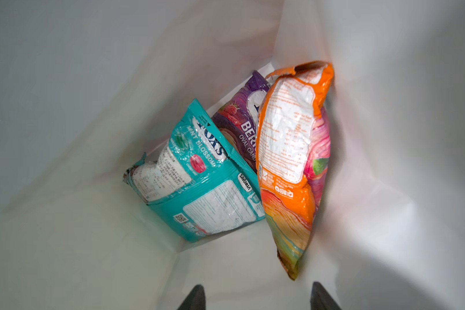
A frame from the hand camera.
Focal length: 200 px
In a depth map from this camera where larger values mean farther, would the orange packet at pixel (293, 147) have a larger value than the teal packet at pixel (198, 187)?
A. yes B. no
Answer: B. no
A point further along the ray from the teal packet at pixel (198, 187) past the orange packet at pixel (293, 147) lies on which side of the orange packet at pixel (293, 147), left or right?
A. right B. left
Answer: A. right
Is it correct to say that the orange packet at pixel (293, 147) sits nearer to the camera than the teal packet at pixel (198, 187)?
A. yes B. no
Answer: A. yes
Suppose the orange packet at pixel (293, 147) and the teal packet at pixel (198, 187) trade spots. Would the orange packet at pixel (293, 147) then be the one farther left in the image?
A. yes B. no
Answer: A. yes
